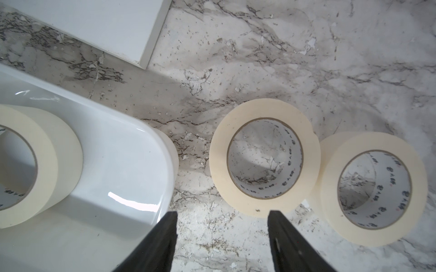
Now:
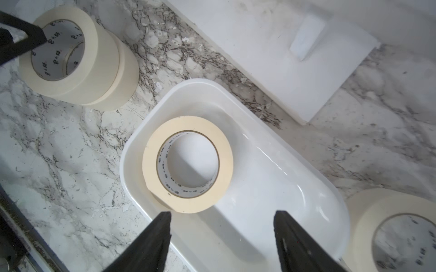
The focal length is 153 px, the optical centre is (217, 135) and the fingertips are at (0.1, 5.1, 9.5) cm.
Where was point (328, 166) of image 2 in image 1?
[188, 104]
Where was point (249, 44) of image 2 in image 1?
out of view
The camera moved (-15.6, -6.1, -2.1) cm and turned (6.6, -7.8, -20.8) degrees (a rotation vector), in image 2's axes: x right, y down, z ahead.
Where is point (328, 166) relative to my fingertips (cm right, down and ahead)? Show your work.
In image 1: (188, 104)
Lens distortion: small
Corrected for the turn = (188, 104) rotated by (-6.6, 7.8, 20.8) degrees = (218, 118)
Parallax in x = 218 − 328 = -110 px
Pixels from centre = 218 − 217 = 1 px
Depth = (focal length × move right − pixels from centre × move ahead) / parallax = (153 × (-15.6) − 1 × (-2.1)) / (-110) = (-2386.8 − (-2.1)) / (-110) = -2384.7 / (-110) = 21.7 cm
Right of the camera ≈ 15.7 cm
Down from the camera ≈ 4.1 cm
Offset = (right, down, depth) − fingertips = (15.7, 4.1, 21.7) − (0.1, 5.1, 9.5) = (15.6, -1.0, 12.2) cm
Would the fingertips close on that exact spot? no
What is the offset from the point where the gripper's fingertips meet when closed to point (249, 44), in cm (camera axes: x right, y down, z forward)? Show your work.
In image 1: out of view, so can't triangulate
Depth ≈ 22.8 cm
Right of the camera ≈ 4.7 cm
Down from the camera ≈ -12.6 cm
Offset = (right, down, depth) − fingertips = (4.7, -12.6, 22.8) − (0.1, 5.1, 9.5) = (4.6, -17.7, 13.3) cm
Would the fingertips close on that exact spot? no
